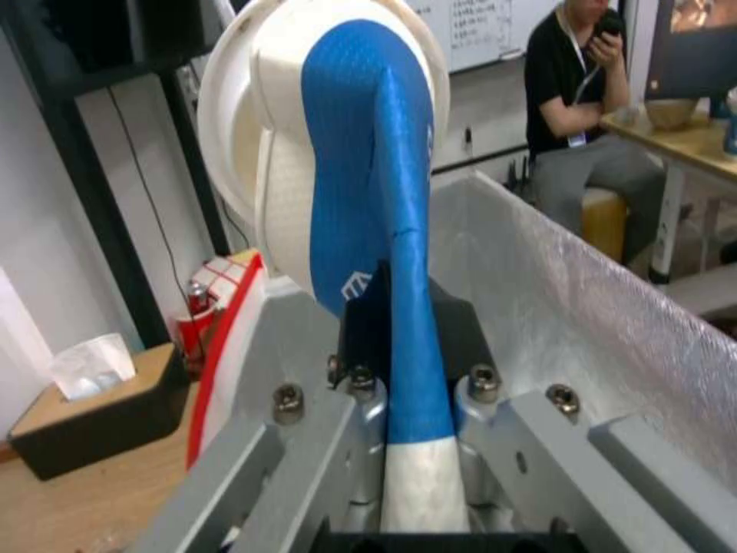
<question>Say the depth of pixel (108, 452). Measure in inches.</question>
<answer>23.7</answer>
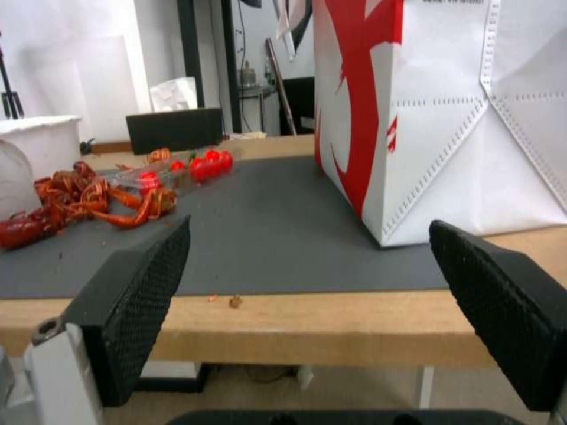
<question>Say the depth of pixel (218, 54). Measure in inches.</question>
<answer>54.2</answer>
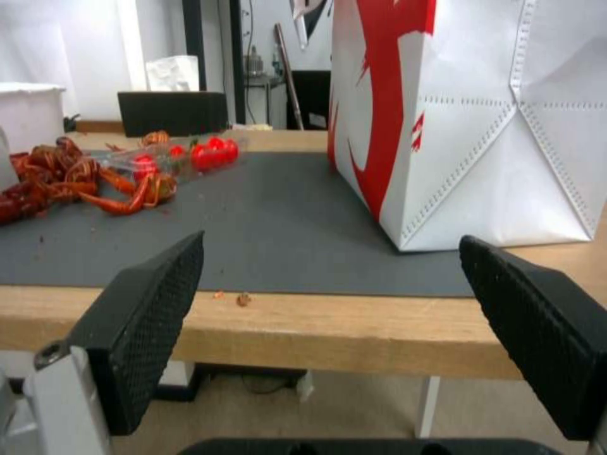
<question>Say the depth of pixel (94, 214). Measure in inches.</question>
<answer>13.2</answer>
